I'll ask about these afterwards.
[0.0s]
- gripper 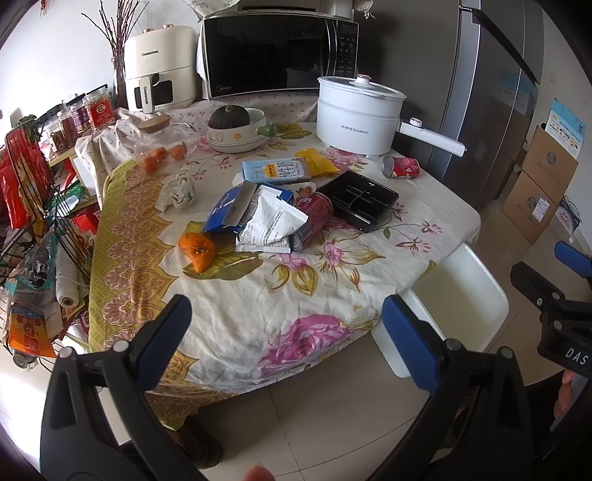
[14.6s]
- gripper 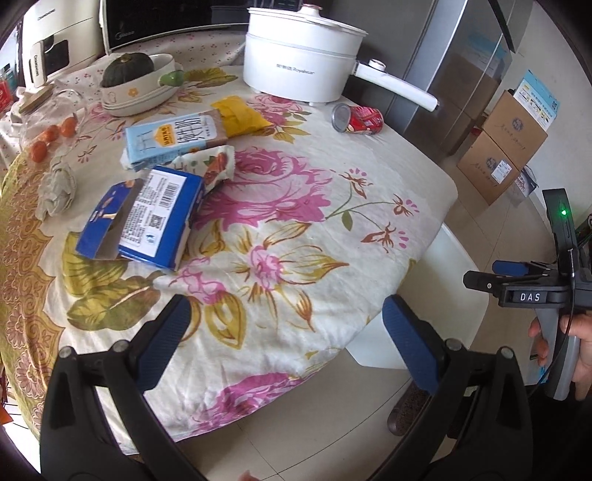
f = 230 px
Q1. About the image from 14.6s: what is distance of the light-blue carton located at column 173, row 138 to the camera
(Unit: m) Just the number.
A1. 0.214

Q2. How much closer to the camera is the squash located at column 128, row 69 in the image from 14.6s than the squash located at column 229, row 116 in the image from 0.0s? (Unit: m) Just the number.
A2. 0.242

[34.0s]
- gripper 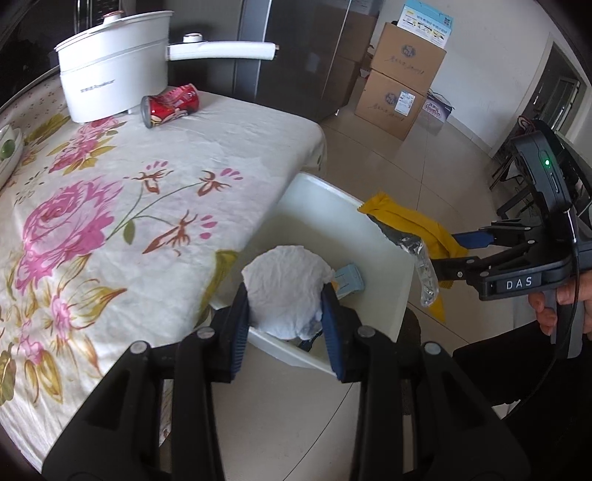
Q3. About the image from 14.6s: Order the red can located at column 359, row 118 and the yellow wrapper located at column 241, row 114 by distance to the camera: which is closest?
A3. yellow wrapper

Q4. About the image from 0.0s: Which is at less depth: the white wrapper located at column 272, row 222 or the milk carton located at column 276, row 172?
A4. white wrapper

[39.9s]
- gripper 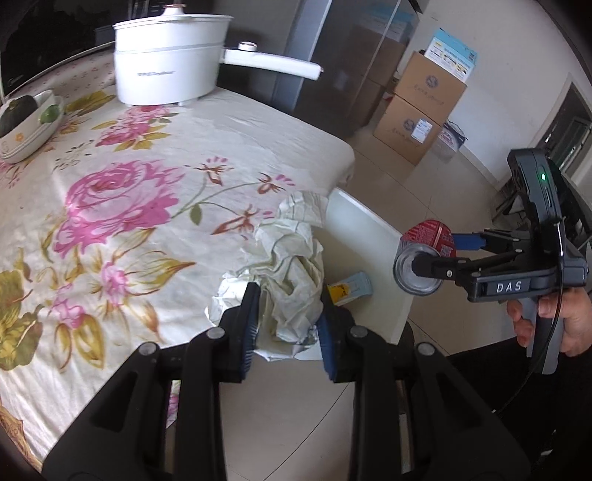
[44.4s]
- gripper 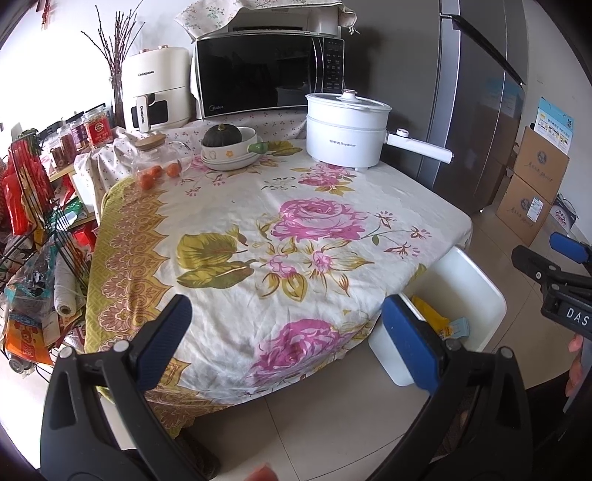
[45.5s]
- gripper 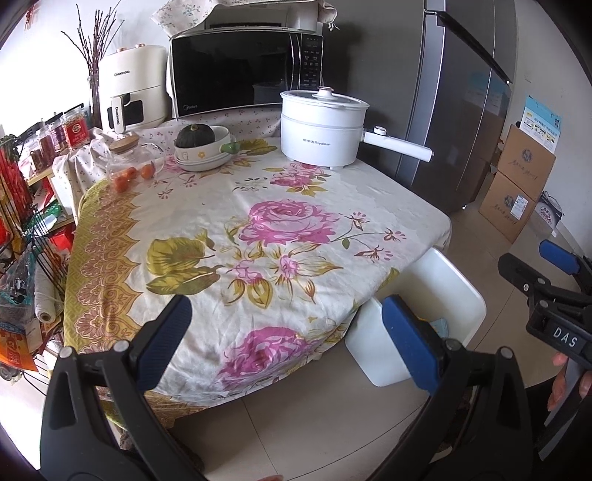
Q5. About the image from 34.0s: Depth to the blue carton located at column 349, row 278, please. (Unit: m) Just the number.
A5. 0.367

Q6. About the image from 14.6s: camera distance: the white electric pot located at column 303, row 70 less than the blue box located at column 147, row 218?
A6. no

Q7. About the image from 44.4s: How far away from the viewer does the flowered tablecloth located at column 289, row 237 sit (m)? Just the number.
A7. 0.375

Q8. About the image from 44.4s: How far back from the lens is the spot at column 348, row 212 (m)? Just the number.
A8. 0.420

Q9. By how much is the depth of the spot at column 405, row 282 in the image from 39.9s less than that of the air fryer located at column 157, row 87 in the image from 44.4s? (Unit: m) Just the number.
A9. 0.314

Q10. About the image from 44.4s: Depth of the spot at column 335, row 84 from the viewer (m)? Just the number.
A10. 0.605

